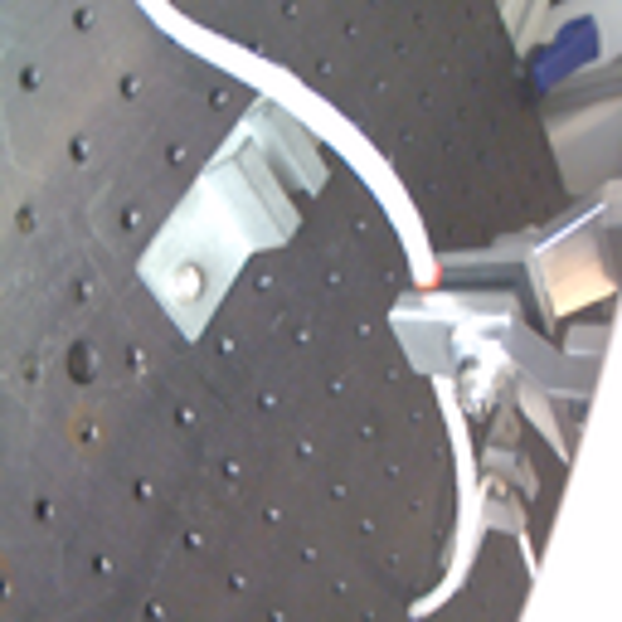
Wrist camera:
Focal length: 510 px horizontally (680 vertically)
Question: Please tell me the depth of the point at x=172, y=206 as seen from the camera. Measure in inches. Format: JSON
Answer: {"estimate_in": 6.9}

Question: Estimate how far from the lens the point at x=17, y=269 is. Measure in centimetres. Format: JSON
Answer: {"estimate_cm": 14.2}

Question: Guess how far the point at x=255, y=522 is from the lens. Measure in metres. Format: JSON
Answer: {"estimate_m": 0.195}

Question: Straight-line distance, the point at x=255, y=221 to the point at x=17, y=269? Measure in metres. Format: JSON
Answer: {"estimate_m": 0.081}

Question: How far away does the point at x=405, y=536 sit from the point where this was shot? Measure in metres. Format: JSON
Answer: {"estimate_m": 0.250}

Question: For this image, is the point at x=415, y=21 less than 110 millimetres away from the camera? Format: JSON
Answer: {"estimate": false}

